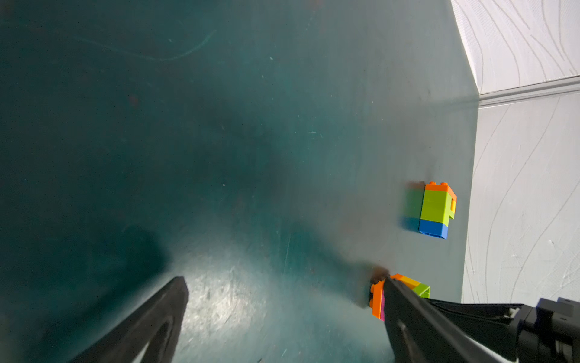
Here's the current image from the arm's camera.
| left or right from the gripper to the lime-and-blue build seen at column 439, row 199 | right |
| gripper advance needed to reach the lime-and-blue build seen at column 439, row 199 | 204 mm |
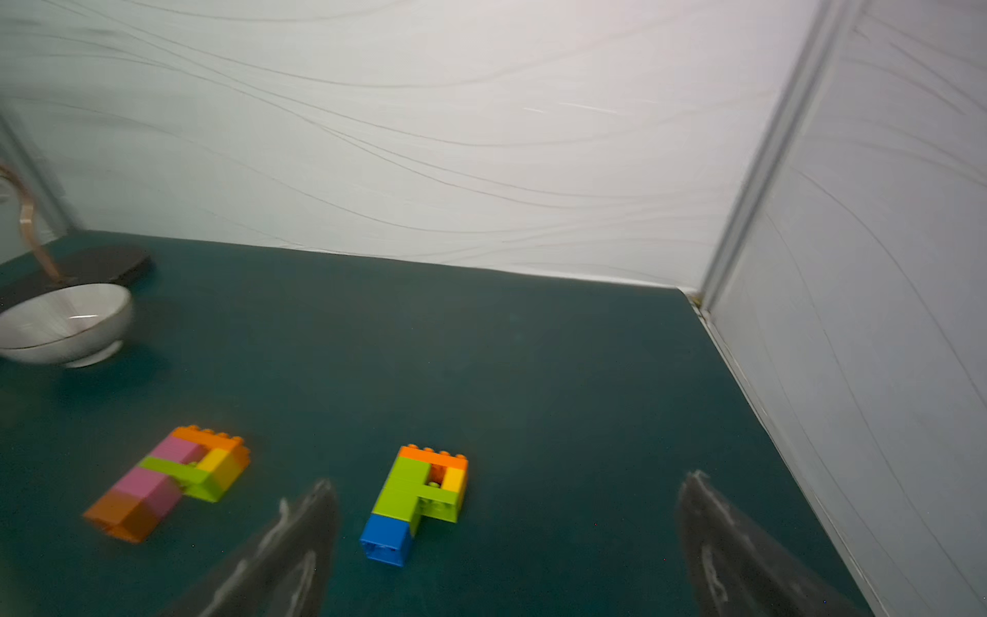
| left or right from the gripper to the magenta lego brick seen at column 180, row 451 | left |
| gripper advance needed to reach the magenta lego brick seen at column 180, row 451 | 160 mm |
